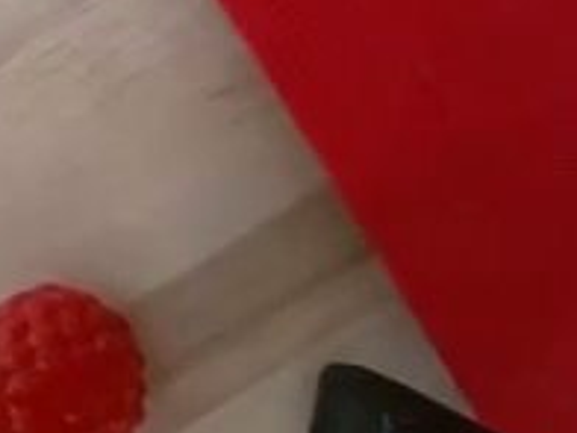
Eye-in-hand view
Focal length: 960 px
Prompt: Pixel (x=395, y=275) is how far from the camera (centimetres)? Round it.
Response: 10 centimetres

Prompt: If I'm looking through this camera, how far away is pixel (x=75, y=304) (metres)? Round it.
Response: 0.10 metres

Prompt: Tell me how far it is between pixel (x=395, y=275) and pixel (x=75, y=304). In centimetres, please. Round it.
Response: 3 centimetres

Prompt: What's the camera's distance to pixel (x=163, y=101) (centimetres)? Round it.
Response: 10 centimetres

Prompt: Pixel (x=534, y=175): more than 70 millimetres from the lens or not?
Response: Yep

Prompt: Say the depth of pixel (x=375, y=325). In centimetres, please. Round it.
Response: 10 centimetres

